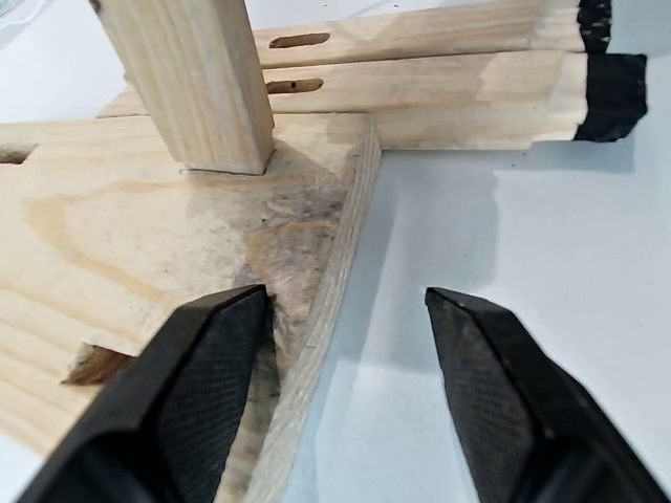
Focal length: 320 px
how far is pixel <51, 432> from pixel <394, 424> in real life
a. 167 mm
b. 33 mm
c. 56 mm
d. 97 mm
d
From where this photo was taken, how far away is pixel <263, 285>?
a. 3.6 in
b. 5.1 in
a
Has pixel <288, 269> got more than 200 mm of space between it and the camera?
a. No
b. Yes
a
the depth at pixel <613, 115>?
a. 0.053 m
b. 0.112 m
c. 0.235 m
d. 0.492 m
b
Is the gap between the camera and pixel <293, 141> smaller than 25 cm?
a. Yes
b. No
a
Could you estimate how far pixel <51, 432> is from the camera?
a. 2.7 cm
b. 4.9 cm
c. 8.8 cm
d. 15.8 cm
c
